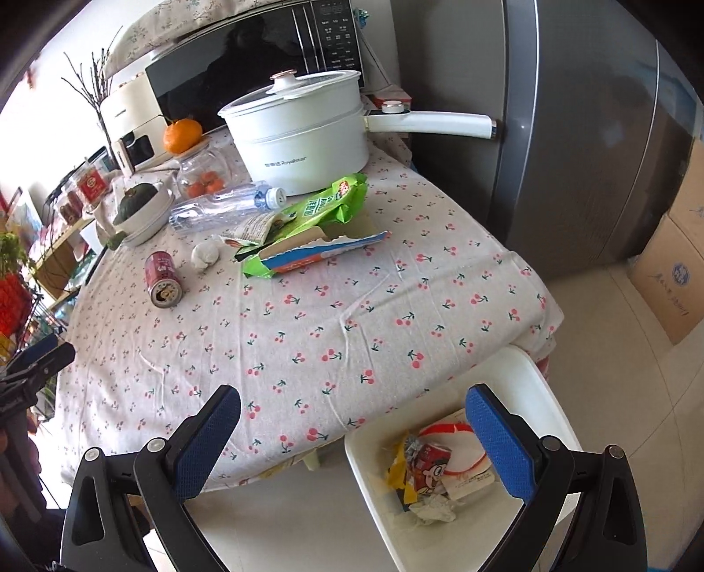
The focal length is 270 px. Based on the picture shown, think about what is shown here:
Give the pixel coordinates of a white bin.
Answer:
(374, 474)

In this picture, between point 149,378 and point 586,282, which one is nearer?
point 149,378

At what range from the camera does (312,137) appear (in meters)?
0.318

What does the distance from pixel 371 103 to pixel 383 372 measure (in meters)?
0.631

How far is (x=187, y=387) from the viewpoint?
0.248m

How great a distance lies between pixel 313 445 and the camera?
0.695 feet

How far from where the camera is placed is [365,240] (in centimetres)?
26.8

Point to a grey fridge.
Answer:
[585,131]

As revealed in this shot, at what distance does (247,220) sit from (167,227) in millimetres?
308

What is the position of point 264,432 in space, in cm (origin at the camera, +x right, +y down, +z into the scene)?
(-7.9, 10.9, 21.3)

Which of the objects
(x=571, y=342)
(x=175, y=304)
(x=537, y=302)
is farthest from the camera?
(x=571, y=342)

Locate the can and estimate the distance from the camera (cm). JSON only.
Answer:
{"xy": [163, 278], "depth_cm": 29.5}

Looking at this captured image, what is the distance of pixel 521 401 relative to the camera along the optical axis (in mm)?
280

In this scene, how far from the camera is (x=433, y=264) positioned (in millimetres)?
289

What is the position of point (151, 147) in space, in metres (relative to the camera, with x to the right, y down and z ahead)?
(-0.550, -0.439, 0.479)

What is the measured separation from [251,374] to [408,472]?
0.288 metres

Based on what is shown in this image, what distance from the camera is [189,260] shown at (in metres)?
0.380

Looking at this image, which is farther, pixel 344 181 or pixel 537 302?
pixel 344 181

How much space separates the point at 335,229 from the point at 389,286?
80 mm

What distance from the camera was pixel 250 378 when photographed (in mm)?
247
